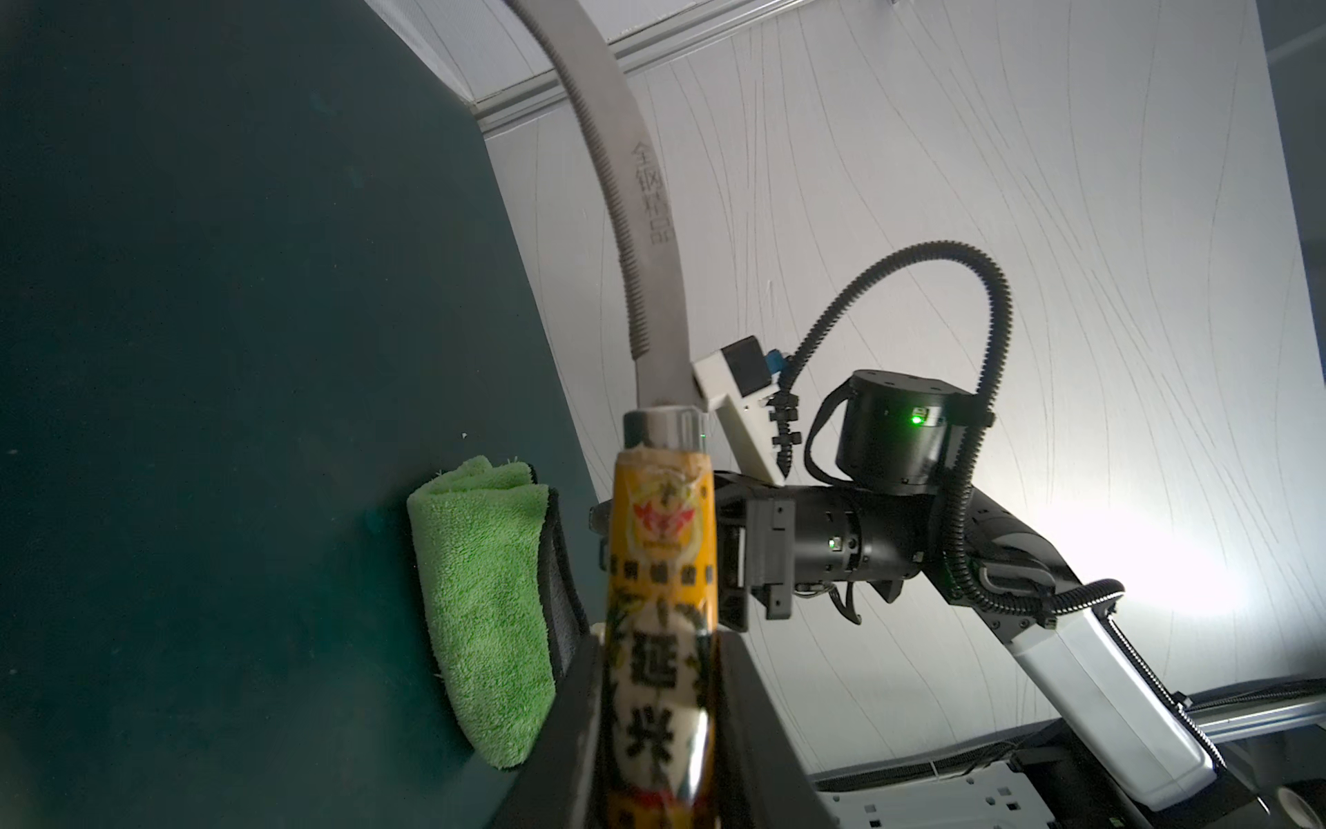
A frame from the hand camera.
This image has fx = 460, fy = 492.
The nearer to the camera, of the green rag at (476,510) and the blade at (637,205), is the blade.
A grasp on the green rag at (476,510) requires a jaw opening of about 0.061 metres.
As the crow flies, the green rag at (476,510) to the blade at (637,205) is 0.220 metres.
